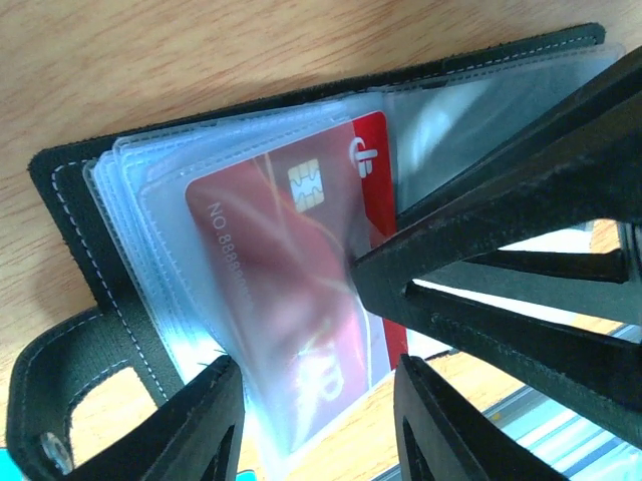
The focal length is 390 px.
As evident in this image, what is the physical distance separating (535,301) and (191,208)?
9.2 cm

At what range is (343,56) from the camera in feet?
0.319

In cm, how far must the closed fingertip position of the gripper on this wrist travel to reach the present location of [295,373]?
1.6

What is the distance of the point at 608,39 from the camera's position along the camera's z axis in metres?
0.120

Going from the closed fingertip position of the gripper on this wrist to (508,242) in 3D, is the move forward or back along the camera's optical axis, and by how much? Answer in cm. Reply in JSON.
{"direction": "back", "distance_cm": 2.6}

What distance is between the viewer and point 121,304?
0.094 meters

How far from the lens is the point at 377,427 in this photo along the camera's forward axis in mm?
163

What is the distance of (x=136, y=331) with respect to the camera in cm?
9.7

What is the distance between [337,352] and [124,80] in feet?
0.290

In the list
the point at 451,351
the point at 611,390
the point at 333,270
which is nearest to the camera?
the point at 611,390

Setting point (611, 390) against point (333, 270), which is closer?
point (611, 390)

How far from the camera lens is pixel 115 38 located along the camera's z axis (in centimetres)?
8.1

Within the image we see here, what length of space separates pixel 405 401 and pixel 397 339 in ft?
0.114

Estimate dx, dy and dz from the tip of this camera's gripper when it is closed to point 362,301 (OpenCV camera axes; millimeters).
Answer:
(11, -17, 11)

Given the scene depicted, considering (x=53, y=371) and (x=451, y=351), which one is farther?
(x=451, y=351)

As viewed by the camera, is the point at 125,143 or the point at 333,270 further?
the point at 333,270

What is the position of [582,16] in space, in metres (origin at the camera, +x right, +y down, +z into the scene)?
(0.077, -0.065, 0.113)

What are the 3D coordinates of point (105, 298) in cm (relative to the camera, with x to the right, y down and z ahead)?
(-5.0, 1.4, 9.3)

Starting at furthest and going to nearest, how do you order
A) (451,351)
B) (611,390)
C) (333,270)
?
(451,351), (333,270), (611,390)

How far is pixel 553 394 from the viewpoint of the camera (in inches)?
3.02

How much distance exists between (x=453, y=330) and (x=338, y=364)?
4.1 centimetres

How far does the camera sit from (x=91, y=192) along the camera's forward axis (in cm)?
8.4

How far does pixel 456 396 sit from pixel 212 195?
0.062 meters

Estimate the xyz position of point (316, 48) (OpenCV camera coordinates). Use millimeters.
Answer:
(0, -46, 94)

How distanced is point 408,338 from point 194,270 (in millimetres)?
73

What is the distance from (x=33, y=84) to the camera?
8.0 centimetres

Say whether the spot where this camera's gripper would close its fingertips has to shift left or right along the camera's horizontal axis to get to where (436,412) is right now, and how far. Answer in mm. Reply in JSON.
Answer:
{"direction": "right", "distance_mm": 20}
